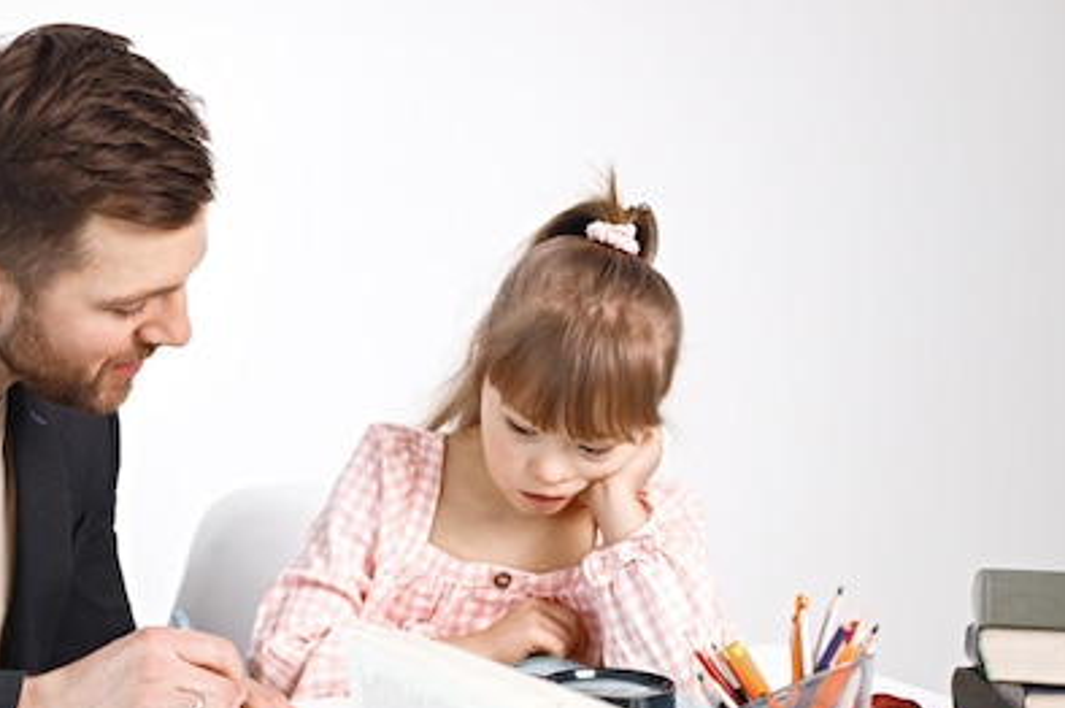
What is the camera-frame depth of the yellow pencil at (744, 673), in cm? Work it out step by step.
Edges: (729, 642), (762, 698)
True span across the line of sight ≈ 4.6 cm
Span in pixels = sqrt((762 - 729)^2 + (698 - 642)^2) = 65 px
Focal length ≈ 2070 px
Distance = focal length * true span / span in pixels = 2070 * 4.6 / 65 = 146.5 cm
